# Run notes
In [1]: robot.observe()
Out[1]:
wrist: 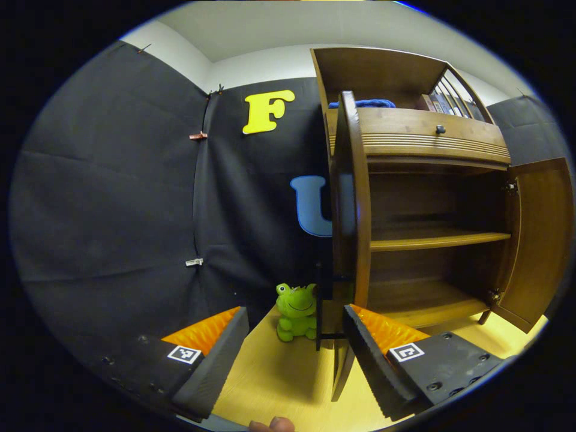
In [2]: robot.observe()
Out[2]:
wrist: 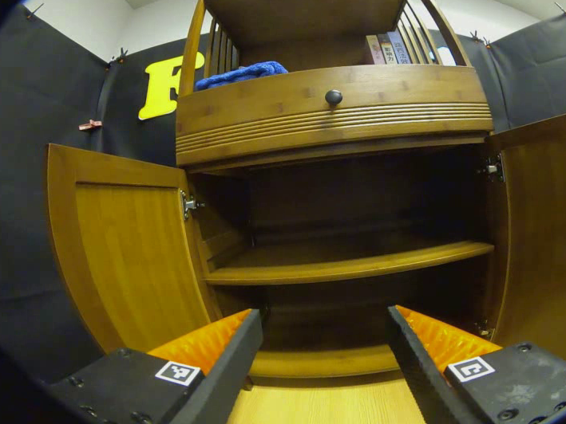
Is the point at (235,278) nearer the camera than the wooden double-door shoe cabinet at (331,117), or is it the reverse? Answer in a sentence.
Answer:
Between the point at (235,278) and the wooden double-door shoe cabinet at (331,117), the one closer to the camera is the wooden double-door shoe cabinet at (331,117).
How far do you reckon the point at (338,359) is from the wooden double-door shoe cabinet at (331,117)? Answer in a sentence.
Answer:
A straight line from the point at (338,359) to the wooden double-door shoe cabinet at (331,117) would be 0.574 m long.
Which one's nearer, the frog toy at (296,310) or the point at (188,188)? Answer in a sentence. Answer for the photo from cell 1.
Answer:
Between the frog toy at (296,310) and the point at (188,188), the one closer to the camera is the frog toy at (296,310).
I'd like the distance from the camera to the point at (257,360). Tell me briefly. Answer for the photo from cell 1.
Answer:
The depth of the point at (257,360) is 0.407 m.
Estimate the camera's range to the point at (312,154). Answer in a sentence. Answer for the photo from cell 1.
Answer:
The camera is separated from the point at (312,154) by 0.840 m.
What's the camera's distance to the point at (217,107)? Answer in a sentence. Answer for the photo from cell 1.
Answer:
The camera sees the point at (217,107) at a depth of 0.921 m.
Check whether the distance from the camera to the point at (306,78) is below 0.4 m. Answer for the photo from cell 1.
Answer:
Nope.
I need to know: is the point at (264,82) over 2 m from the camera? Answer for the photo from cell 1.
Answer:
Nope.
